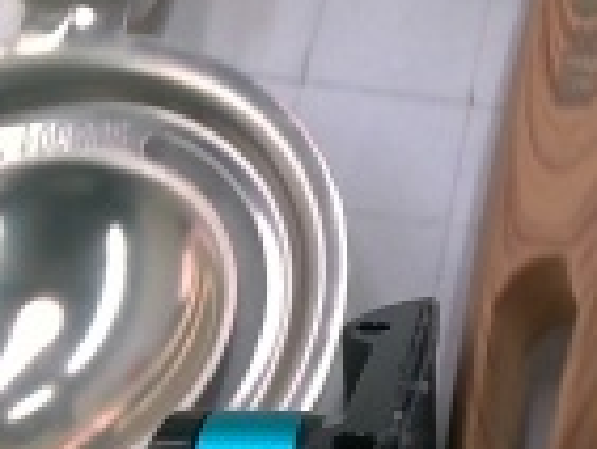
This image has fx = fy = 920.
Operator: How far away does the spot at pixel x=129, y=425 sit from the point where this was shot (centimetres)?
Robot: 10.5 cm from the camera.
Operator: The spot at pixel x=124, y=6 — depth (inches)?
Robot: Its depth is about 5.2 in.
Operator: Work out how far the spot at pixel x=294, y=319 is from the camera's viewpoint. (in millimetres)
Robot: It's 106 mm away.
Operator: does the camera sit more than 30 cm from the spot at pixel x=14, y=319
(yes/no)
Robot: No
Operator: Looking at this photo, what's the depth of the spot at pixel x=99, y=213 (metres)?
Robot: It's roughly 0.120 m from the lens.
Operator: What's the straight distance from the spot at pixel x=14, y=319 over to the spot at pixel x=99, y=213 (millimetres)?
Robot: Around 16 mm, point to point.
